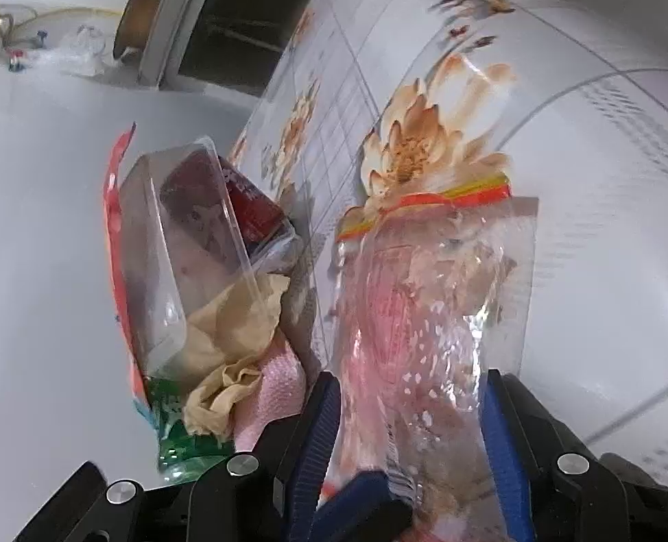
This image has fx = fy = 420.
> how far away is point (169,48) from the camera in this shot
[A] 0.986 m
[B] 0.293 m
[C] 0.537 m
[A]
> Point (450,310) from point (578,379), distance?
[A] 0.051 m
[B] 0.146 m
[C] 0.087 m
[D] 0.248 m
[A]
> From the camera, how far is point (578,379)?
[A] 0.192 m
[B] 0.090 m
[B]
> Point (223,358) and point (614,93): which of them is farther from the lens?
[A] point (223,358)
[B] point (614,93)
[A]
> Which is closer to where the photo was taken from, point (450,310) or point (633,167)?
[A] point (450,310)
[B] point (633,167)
[B]
